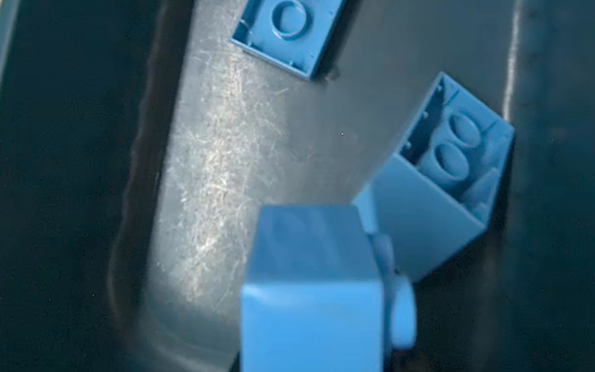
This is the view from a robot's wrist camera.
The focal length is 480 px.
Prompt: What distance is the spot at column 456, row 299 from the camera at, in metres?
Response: 0.18 metres

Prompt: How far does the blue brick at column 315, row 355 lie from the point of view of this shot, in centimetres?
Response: 7 centimetres

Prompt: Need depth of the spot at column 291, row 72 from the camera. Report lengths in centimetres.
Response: 17 centimetres

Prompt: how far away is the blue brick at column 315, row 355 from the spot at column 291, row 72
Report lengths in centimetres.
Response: 11 centimetres

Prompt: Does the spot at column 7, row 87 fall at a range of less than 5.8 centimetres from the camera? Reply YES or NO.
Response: NO

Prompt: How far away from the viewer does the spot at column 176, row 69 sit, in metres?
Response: 0.18 metres

